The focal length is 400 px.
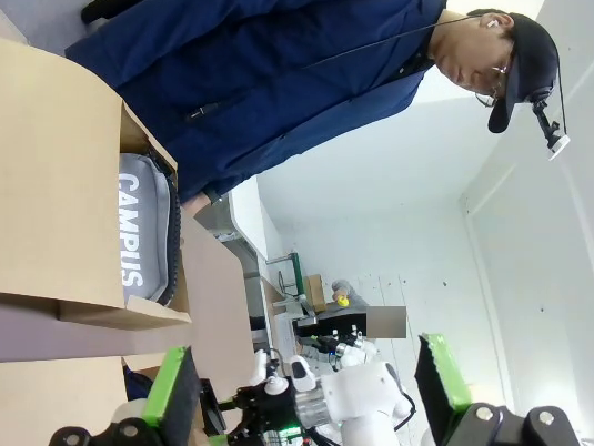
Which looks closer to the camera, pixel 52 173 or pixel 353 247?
pixel 52 173

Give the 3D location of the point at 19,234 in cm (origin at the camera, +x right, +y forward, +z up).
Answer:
(-20.3, 24.6, -0.7)

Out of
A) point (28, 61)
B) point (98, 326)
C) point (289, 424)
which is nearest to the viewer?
point (28, 61)

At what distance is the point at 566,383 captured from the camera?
2139 mm

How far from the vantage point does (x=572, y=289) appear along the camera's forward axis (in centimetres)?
210.5

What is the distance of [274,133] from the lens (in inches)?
29.08

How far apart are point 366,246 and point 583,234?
6.775 ft

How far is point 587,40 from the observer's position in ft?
5.296

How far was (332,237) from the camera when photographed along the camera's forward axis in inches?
149.73

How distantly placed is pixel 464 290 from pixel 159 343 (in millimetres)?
3392

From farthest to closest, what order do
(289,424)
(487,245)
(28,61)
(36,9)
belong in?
1. (487,245)
2. (36,9)
3. (289,424)
4. (28,61)

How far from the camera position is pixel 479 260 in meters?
3.503

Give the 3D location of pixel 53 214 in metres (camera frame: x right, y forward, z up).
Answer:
(-0.195, 0.282, 0.008)

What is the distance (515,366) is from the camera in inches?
113.43

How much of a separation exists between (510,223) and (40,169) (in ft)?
10.606

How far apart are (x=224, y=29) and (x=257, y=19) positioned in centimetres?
5.7

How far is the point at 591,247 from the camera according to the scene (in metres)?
1.865

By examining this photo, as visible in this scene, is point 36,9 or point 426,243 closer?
point 36,9

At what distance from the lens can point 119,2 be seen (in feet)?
4.738

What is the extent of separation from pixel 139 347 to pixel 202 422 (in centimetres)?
24.0

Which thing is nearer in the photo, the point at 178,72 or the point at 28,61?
the point at 28,61

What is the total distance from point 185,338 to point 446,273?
10.725 ft

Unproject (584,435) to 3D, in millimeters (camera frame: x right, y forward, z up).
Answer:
(1866, 1859, -1357)
